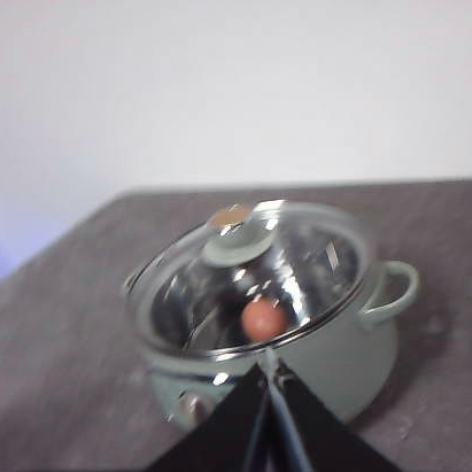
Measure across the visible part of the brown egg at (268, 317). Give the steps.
Physical span ≈ 4.1 cm
Edges: (243, 325), (282, 313)
Apparent span = √((282 - 243)² + (325 - 313)²) = 41 px
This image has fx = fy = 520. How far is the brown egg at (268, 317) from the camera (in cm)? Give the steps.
Distance from the camera = focal length · physical span / apparent span = 520 · 4.1 / 41 = 52.0 cm
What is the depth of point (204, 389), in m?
0.408
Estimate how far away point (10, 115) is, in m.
1.209
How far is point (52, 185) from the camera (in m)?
1.307
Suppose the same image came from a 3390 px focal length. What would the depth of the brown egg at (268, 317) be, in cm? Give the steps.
Distance from the camera = focal length · physical span / apparent span = 3390 · 4.1 / 41 = 339.0 cm
